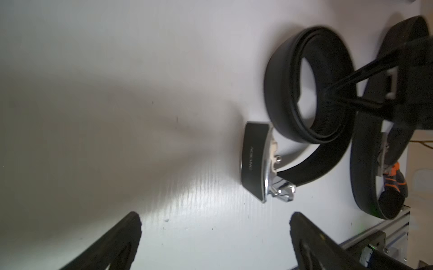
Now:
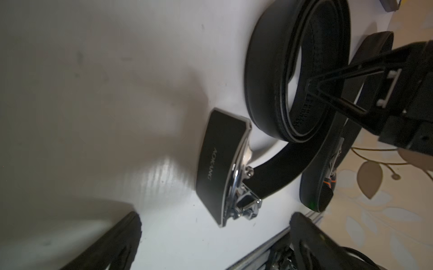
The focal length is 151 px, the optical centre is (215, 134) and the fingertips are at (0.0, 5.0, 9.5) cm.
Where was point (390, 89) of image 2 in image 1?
[392, 84]
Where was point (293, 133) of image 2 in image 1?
[315, 136]
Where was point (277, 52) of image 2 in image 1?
[283, 82]
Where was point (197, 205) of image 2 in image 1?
[247, 203]
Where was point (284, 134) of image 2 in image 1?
[307, 138]
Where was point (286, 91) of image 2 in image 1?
[297, 107]
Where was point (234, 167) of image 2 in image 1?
[266, 156]
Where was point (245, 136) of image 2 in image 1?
[269, 133]
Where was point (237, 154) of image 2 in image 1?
[266, 146]
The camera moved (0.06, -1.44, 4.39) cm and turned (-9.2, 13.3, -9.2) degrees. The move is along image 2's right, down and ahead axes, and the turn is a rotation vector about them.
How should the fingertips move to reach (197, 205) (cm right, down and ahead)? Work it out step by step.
In image 1: (247, 203)
Lens distortion: small
With the camera's turn undone = (247, 203) rotated by (9.2, -13.3, 9.2) degrees = (202, 176)
Shift in y = 176 - 205 = -29 px
Pixels from centre = 176 - 134 = 42 px
Depth = (focal length * move down - pixels from centre * move ahead) / shift = (151 * (-1.44) - 42 * 4.39) / (-29) = (-217.44 - 184.38) / (-29) = -401.82 / (-29) = 13.9 cm
Right of the camera: about -1.6 cm
Down from the camera: about 6.1 cm
Offset = (right, down, depth) - fingertips = (-1.6, 6.1, 13.9) - (0.0, 5.0, 9.5) = (-1.6, 1.1, 4.4) cm
Between the fingers? no
